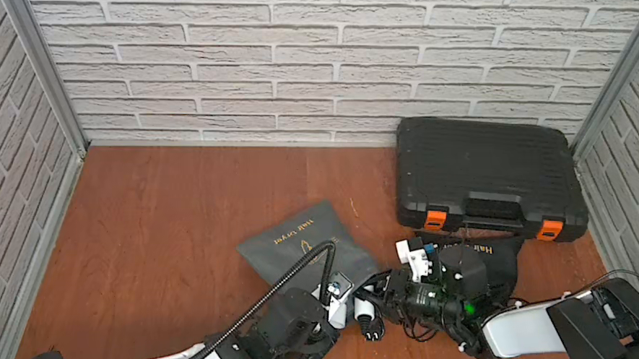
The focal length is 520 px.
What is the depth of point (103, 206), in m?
1.114
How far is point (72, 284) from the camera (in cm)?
99.7
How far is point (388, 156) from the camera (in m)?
1.212
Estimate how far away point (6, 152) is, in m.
0.964
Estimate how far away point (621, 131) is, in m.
1.122
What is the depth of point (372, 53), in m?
1.085
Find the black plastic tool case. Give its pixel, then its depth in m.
(533, 181), 1.069 m
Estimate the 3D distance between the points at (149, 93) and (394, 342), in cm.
73.5
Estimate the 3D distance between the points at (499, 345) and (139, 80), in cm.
88.0
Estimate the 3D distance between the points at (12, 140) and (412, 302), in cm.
79.0
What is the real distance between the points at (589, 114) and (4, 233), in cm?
124.4
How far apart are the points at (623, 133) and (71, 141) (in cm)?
122.4
